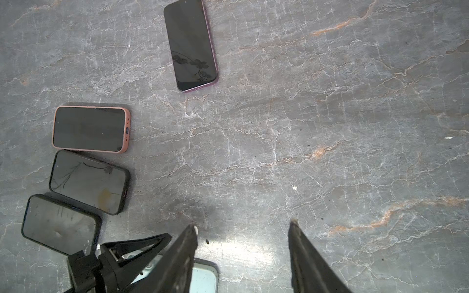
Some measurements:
The lateral and vertical move bringing the gripper in line with the phone is 7.8 cm left and 9.5 cm up.
The pink case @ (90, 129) sits 33.6 cm from the gripper's fingertips.
